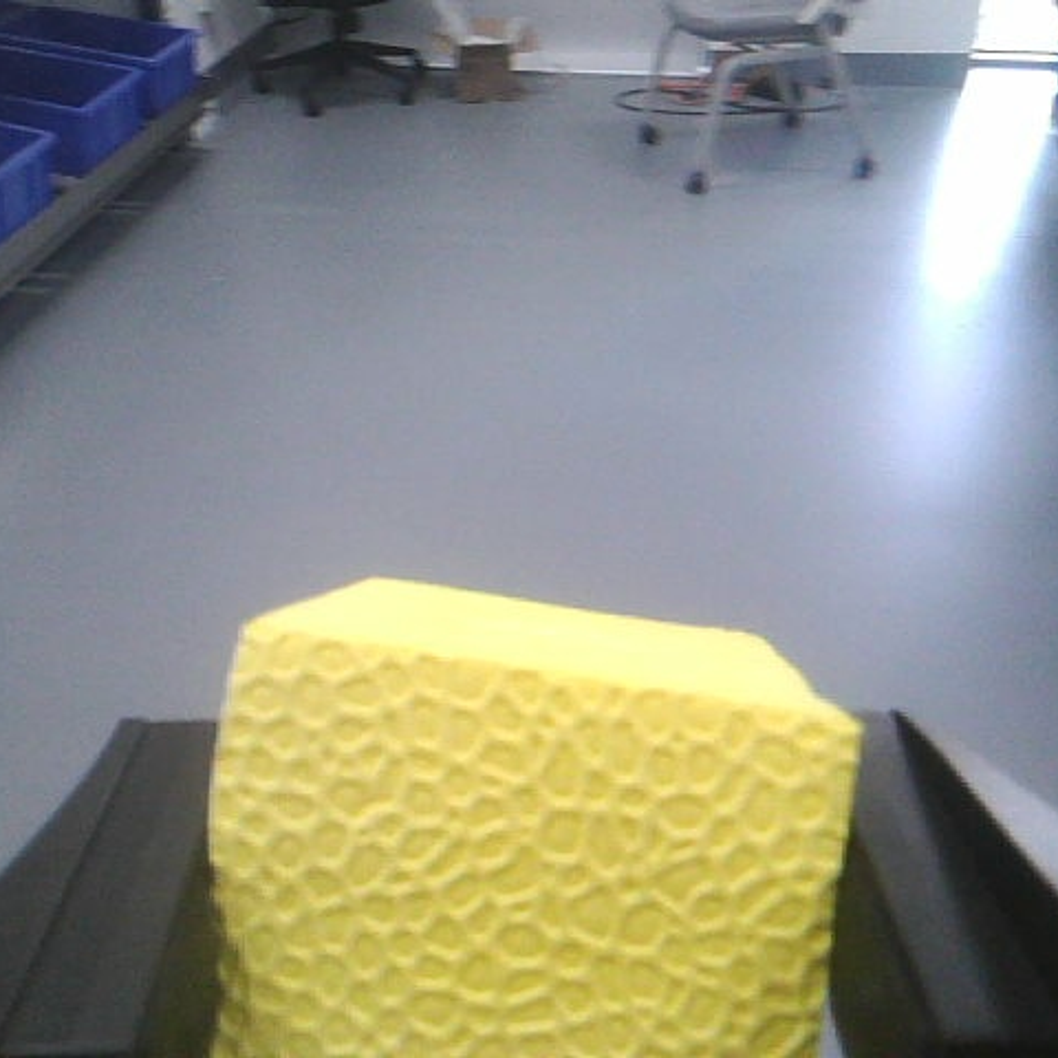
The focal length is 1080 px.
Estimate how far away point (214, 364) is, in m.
2.319
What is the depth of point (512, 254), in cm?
272.3
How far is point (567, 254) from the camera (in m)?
2.709
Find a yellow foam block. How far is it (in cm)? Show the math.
Location: (532, 818)
Opposite edges: (208, 818), (849, 818)
Apparent span = 849 - 208 = 641 px
Physical span ≈ 5.6 cm
Depth = focal length × physical span / apparent span = 1080 × 5.6 / 641 = 9.4 cm
